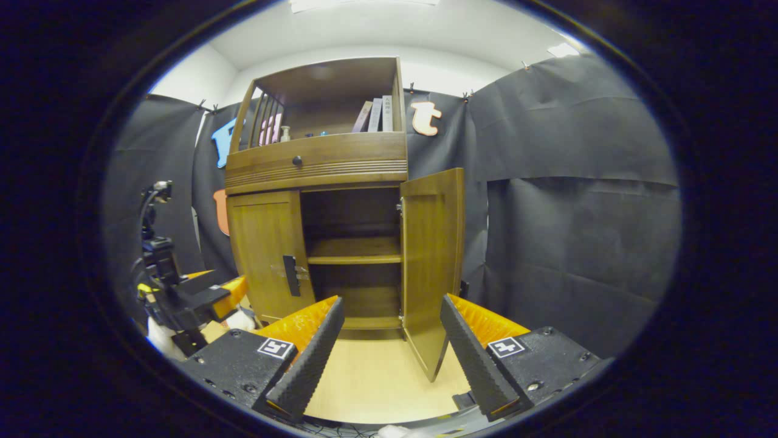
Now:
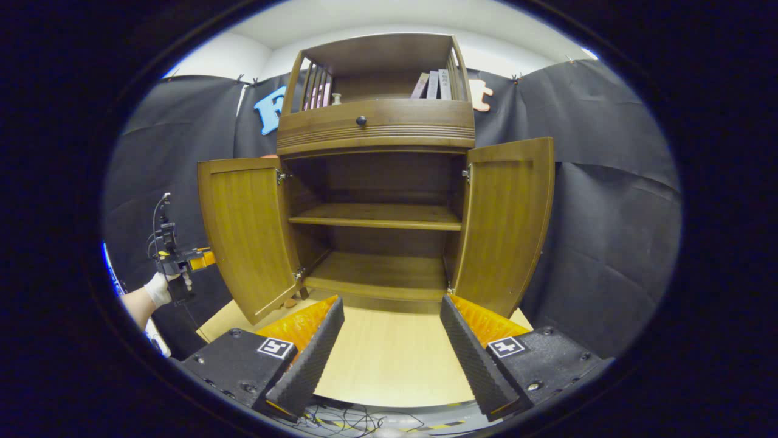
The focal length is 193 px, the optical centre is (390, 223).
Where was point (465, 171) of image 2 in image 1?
[398, 205]
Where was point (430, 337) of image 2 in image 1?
[391, 362]
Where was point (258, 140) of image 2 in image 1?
[214, 173]
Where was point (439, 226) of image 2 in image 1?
[380, 260]
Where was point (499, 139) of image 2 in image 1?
[446, 163]
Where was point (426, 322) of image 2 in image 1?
[386, 348]
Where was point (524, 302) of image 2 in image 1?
hidden
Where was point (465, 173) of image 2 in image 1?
[399, 206]
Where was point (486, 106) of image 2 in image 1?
[434, 129]
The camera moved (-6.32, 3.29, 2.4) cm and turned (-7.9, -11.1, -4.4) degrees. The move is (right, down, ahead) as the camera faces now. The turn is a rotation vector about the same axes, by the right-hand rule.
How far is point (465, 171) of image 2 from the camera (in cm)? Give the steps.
Match in image 1: (398, 205)
Lens distortion: too large to triangulate
Depth ≈ 44.3 cm
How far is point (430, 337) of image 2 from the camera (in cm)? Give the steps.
Match in image 1: (391, 362)
Lens distortion: too large to triangulate
Depth ≈ 49.4 cm
